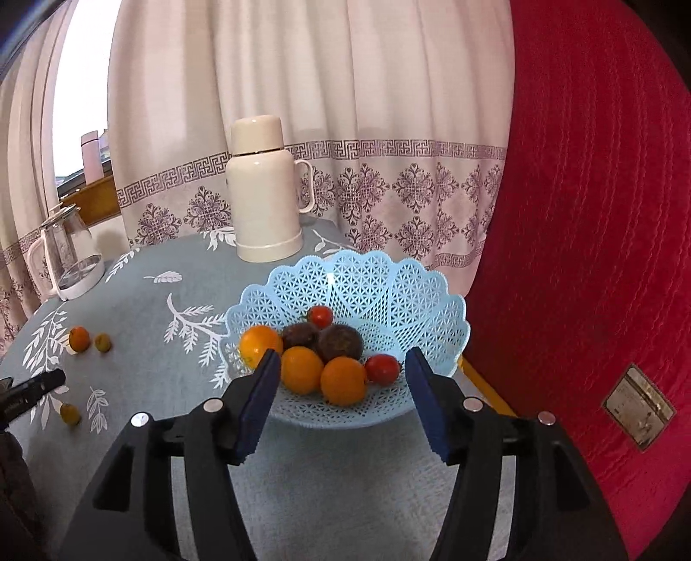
### How far from the camera would you say the spot at (311, 111) is, in m? Answer in JSON.
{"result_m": 0.57}

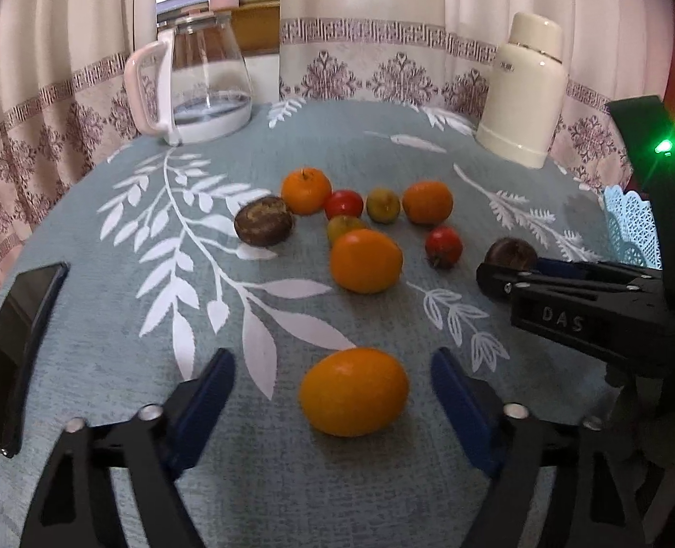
### How far from the camera would you say the spot at (232, 203) is, in m? Answer in JSON.
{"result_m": 0.23}

